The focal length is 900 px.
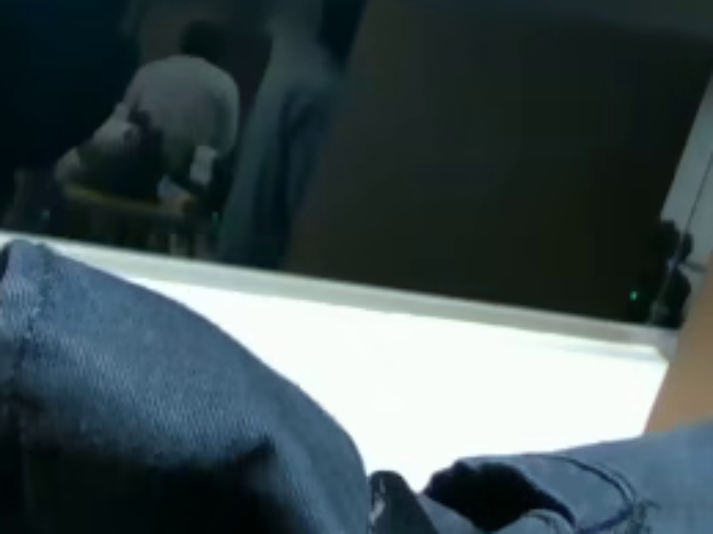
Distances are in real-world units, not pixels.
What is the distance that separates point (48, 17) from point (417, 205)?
1.319ft

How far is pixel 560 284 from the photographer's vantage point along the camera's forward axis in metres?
1.051

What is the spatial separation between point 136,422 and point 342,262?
2.582 feet

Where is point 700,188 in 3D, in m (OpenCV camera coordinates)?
(0.417, -0.097, 1.092)

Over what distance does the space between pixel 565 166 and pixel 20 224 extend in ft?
1.930

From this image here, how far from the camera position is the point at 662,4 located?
3.300 feet

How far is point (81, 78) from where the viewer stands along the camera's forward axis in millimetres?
680

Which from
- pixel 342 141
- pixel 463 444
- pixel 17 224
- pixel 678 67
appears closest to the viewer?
pixel 17 224

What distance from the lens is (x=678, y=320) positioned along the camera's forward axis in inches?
45.13

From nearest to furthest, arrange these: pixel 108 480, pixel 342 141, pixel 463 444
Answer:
pixel 108 480 < pixel 342 141 < pixel 463 444

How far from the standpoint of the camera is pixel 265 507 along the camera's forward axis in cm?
8.1

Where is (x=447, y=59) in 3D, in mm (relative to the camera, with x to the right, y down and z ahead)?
(88, -204, 865)

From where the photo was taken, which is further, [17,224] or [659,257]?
[659,257]

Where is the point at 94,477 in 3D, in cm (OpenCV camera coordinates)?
(-2.5, 2.0, 8.7)

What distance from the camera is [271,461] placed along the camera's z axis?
0.085 metres

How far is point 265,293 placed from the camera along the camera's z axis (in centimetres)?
78.2

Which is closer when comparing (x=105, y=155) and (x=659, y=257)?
(x=105, y=155)

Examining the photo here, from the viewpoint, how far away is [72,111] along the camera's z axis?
2.244 feet

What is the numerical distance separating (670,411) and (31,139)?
0.835 meters

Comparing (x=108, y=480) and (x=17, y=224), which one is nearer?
(x=108, y=480)

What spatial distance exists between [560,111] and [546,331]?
244mm

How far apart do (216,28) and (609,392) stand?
2.152ft

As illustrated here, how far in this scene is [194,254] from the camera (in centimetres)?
77.9
